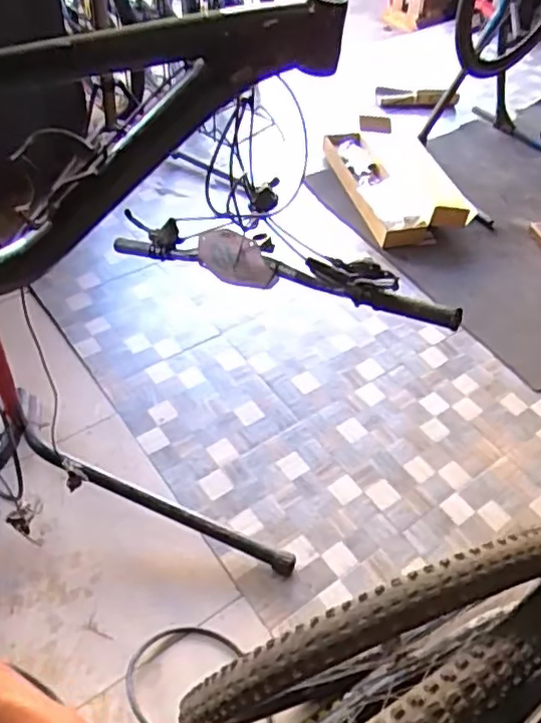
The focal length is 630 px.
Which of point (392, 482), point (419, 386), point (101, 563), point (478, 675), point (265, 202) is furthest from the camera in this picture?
point (419, 386)

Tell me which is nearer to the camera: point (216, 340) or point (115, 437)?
point (115, 437)

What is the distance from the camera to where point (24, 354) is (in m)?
1.597

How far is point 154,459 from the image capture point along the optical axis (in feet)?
5.299

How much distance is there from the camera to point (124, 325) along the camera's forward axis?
1883mm

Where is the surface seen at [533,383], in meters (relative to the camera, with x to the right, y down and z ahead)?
(0.784, 0.064, 1.857)

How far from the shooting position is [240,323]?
1970 millimetres

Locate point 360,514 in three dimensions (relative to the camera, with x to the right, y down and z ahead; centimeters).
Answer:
(22.3, 37.8, 155.1)

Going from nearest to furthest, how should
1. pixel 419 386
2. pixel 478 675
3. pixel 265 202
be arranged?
pixel 478 675 < pixel 265 202 < pixel 419 386

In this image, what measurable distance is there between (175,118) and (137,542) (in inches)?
41.58

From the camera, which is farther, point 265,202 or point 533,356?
point 533,356

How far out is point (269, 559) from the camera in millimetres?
1452

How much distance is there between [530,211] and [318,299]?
94.7 cm

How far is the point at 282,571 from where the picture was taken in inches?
56.62

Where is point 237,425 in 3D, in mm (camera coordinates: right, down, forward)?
(-89, 172, 1699)

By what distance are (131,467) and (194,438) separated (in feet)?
0.581

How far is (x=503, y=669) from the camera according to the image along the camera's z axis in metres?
0.702

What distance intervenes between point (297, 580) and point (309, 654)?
73.5cm

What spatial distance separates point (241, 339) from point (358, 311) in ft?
1.255

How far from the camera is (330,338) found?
76.19 inches

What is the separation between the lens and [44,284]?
1857 mm

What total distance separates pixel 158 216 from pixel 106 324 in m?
0.570

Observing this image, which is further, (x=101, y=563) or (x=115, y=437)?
(x=115, y=437)
